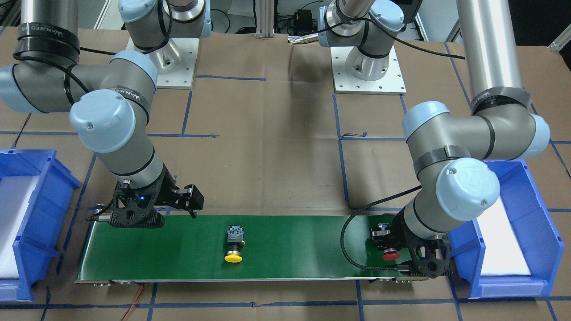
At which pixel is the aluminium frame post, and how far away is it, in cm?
(265, 9), 108.8 cm
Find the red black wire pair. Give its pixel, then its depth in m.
(142, 286), 0.734 m
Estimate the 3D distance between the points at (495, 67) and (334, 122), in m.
0.546
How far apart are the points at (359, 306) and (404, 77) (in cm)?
80.2
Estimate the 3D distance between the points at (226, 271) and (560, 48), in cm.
148.9
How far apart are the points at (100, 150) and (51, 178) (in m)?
0.468
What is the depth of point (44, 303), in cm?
71.6
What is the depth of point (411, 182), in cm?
91.9
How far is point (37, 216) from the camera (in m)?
0.708
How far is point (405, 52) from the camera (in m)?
1.210
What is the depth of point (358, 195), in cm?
89.1
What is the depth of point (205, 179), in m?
0.895
